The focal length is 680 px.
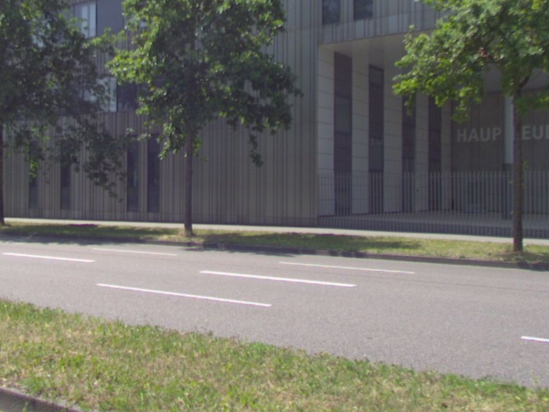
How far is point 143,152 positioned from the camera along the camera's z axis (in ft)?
106

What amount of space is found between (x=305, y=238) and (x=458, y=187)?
22.2 m

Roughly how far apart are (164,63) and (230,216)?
9.37 m

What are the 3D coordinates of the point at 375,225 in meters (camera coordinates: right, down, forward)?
(3.64, 0.70, 26.80)

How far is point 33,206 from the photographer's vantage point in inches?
1429

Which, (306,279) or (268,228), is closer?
(306,279)

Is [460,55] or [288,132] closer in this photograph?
[460,55]

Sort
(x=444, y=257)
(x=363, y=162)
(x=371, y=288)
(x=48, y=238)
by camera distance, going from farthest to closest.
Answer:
(x=363, y=162) > (x=48, y=238) > (x=444, y=257) > (x=371, y=288)

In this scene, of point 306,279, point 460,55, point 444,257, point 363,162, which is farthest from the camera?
point 363,162

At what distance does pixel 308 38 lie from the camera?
91.7 feet

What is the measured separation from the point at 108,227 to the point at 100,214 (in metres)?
5.04

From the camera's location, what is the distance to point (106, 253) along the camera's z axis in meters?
18.0

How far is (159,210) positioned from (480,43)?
17.4 metres

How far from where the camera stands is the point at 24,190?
120 ft

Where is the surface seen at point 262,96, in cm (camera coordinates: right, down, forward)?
(-46, -364, 2352)

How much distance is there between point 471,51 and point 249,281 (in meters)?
9.12

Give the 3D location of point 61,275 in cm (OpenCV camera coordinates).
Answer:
(-375, 122, 1172)

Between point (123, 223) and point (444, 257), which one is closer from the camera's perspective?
point (444, 257)

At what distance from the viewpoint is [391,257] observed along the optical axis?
17733 mm

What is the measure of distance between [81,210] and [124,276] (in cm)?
2350

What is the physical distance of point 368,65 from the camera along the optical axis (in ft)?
105

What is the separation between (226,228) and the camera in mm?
29196

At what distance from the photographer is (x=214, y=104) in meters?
25.0
